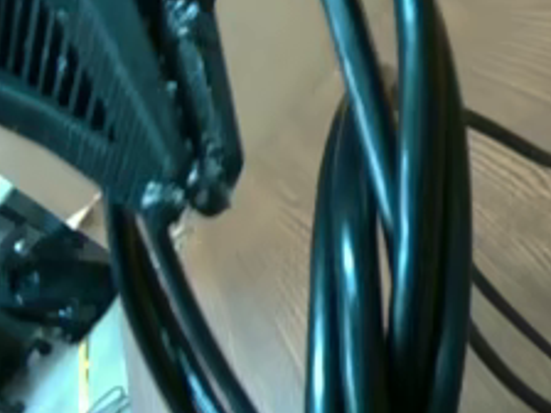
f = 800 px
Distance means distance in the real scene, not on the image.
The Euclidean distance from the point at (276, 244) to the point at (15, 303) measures 293.8 centimetres.
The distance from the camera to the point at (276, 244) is 79.4 centimetres.
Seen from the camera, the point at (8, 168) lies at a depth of 94.1 centimetres.
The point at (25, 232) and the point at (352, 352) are 369.7 centimetres apart.
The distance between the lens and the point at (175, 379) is 14.7 centimetres.
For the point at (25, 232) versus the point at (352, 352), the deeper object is the point at (25, 232).
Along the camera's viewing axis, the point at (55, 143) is 14.9 centimetres out.
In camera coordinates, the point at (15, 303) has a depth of 351.8 centimetres.
